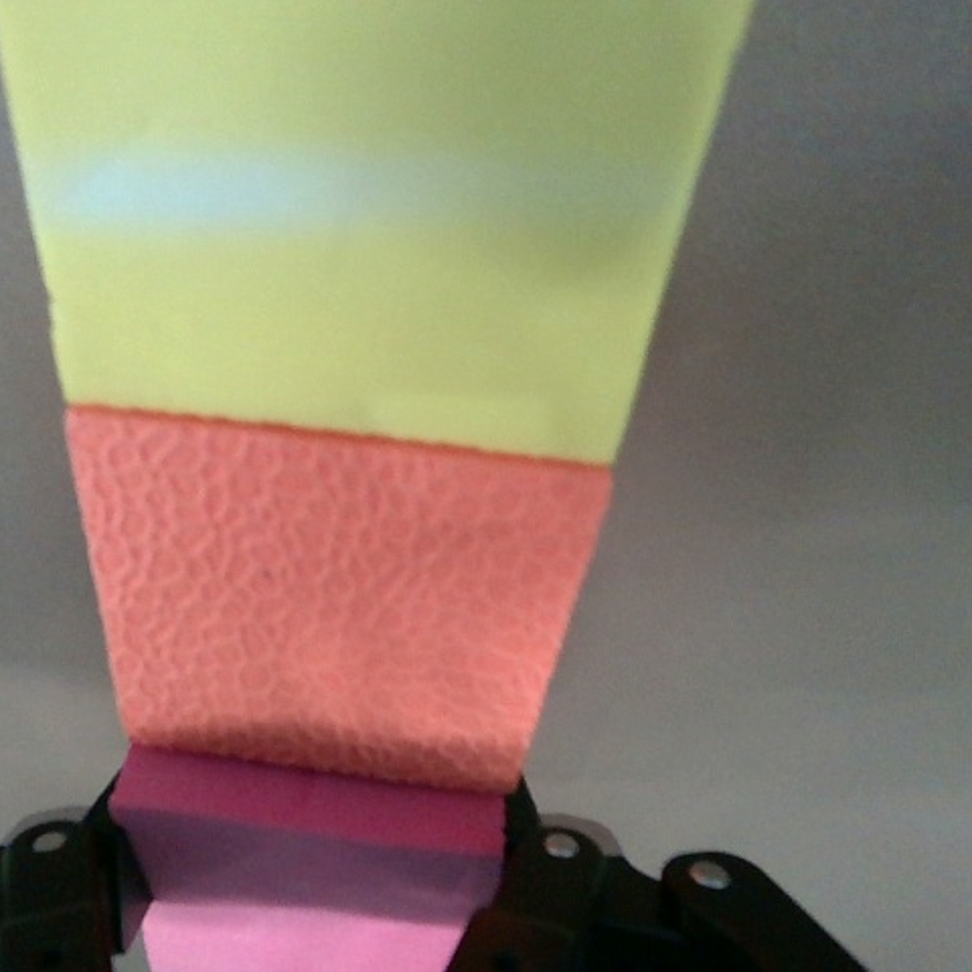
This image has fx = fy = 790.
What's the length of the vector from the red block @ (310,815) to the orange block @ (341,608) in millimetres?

Approximately 33 mm

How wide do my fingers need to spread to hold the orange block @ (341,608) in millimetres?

Approximately 64 mm

